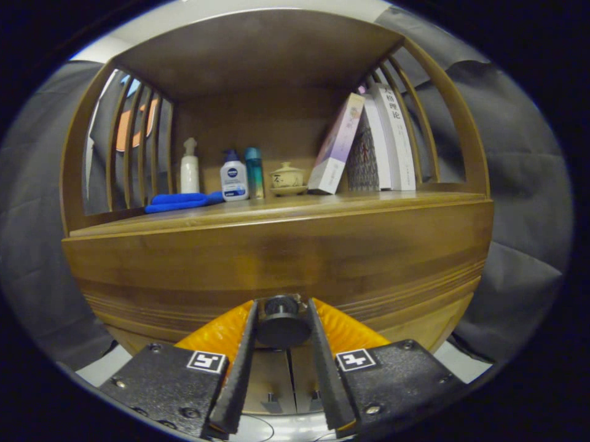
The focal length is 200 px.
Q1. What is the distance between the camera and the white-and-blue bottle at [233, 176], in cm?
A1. Depth: 42.1 cm.

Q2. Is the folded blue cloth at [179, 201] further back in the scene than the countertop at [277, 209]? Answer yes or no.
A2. Yes.

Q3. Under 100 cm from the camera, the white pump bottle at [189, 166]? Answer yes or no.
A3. Yes.

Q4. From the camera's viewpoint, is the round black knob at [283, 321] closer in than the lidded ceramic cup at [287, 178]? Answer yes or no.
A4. Yes.

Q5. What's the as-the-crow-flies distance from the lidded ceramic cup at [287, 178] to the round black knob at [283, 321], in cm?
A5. Somewhere around 34.1 cm.

